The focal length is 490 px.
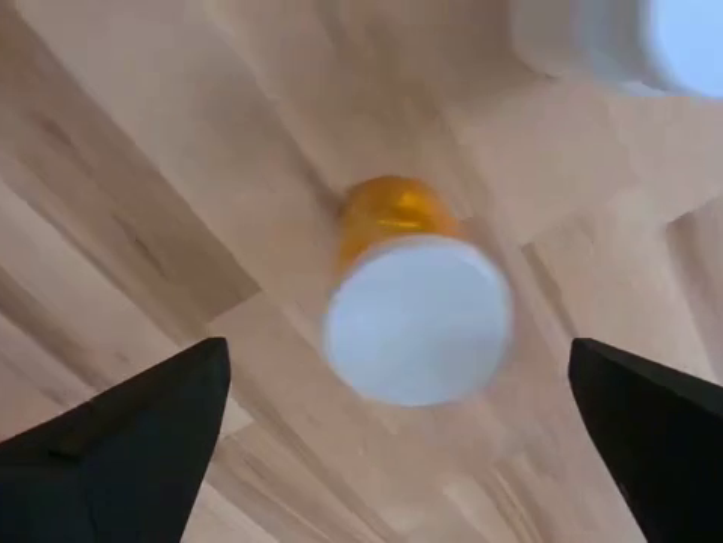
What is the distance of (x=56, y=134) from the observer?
15.4 centimetres

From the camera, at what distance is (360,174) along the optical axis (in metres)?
0.166

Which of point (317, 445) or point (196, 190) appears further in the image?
point (317, 445)

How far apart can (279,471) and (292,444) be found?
0.062 ft

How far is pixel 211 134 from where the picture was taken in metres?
0.157

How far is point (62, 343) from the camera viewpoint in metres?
0.190

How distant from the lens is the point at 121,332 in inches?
7.47

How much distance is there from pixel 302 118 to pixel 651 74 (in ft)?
0.323

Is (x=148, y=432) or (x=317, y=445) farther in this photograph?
(x=317, y=445)

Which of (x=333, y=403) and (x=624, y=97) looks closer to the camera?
(x=624, y=97)

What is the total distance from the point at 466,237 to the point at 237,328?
0.311 ft

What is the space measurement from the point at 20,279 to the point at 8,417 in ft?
0.234

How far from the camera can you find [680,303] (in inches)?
7.86

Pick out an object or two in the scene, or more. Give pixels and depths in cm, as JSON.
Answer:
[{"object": "orange pill bottle", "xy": [414, 294], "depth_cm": 11.4}]

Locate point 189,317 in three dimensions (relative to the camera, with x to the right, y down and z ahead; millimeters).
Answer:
(-67, 18, 188)

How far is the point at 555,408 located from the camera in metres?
0.223

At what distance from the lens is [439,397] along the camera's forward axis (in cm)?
12.9

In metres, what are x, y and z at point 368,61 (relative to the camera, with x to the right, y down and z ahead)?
(0.002, -0.064, 0.150)
